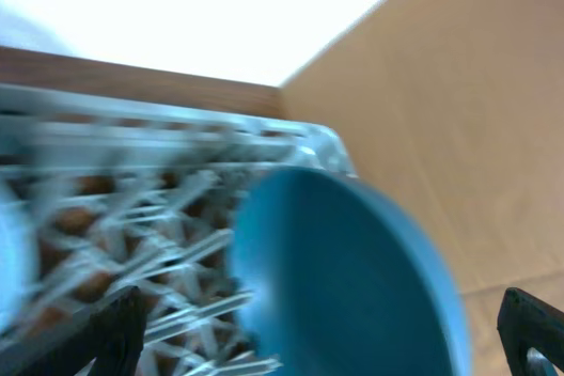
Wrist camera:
Prompt: Along the gripper's pointing direction, how far is the fingertip plane from the small light-blue bowl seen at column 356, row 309? Tell me briefly.
Response: Estimated 12.4 centimeters.

Prompt: Quick one: is the small light-blue bowl leftward of the tool tip?
Response: no

